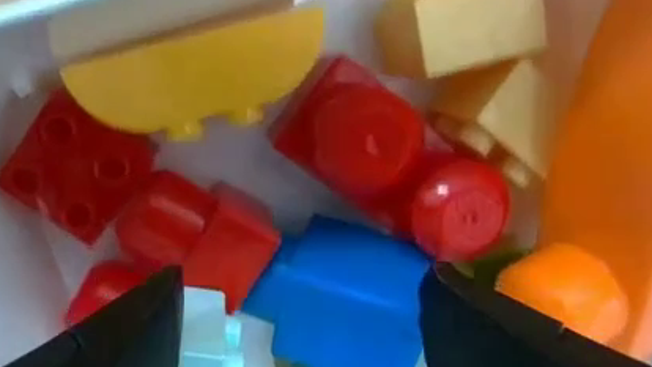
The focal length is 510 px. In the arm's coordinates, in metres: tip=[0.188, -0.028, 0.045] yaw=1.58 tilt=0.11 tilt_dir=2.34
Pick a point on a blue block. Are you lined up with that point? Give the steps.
Blue block: at (348, 300)
Where the gripper would land: (283, 243)
Offset right in the image ≈ 0.015 m
Offset up in the image ≈ -0.012 m
Image right, in the arm's axes = (cos(yaw), sin(yaw)) = (cos(1.58), sin(1.58)) = (-0.009, 1.000)
Image up, in the arm's axes = (-sin(yaw), cos(yaw)) = (-1.000, -0.009)
Move = offset right · image right + offset up · image up = 0.015 · (-0.009, 1.000) + (-0.012) · (-1.000, -0.009) = (0.012, 0.015) m
Target = tip + move = (0.188, -0.028) + (0.012, 0.015) = (0.200, -0.013) m
Distance to move = √(0.012² + 0.015²) = 0.019 m
Lined up (within 0.02 m)? 0.019 < 0.02, so yes
